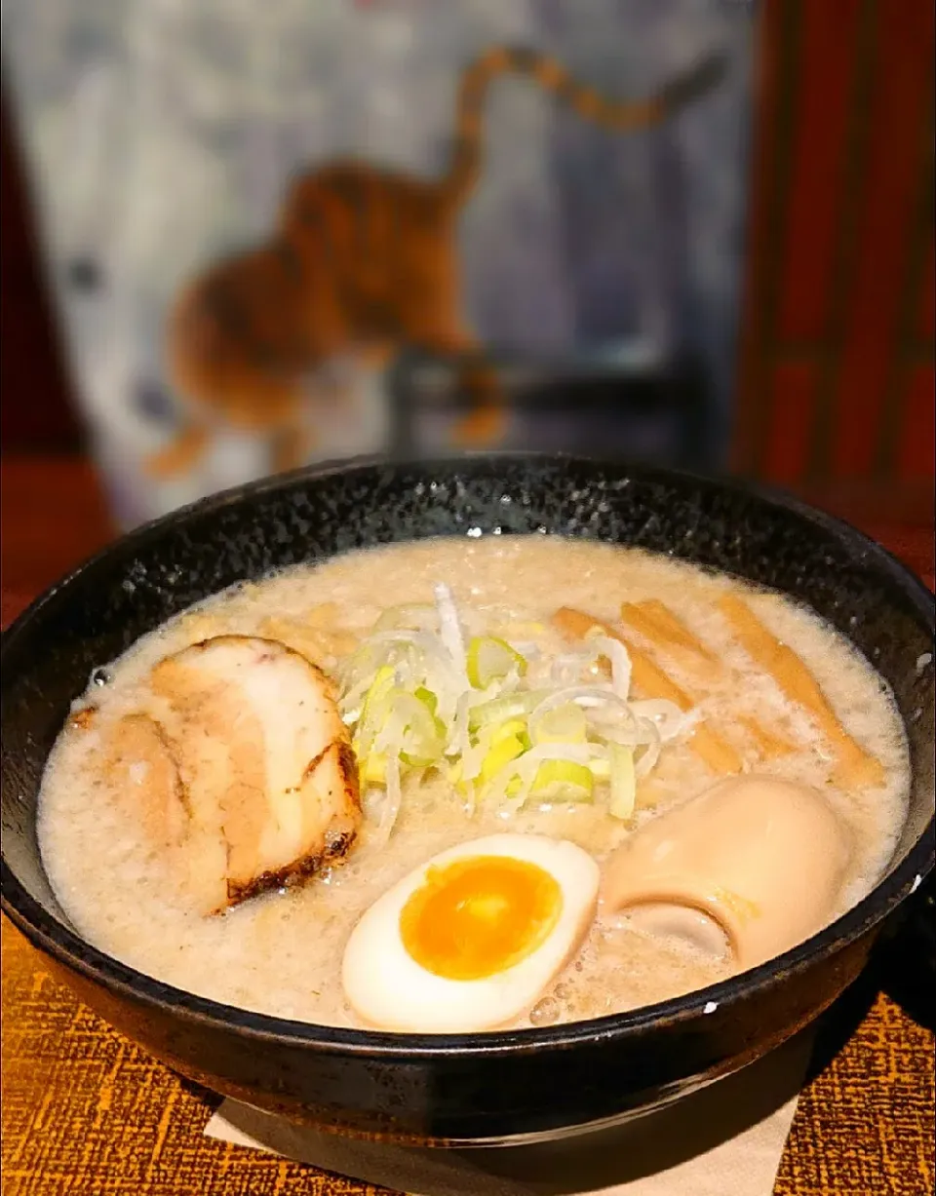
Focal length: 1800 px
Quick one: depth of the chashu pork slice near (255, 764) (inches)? Its depth is about 14.7 in.
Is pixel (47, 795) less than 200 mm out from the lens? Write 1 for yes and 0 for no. 0
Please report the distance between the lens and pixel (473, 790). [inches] 14.6 in from the camera.
